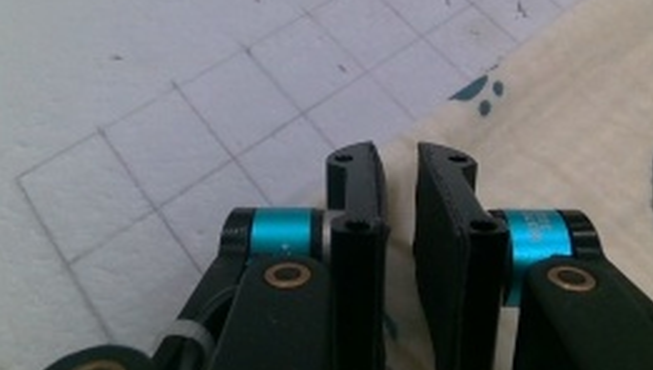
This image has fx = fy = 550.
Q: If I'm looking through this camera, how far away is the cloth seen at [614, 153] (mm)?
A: 117
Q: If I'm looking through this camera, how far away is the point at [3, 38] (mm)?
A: 134
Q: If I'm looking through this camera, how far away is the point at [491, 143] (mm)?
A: 112
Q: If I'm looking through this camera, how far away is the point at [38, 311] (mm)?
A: 107
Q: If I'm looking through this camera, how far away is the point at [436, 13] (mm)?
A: 147
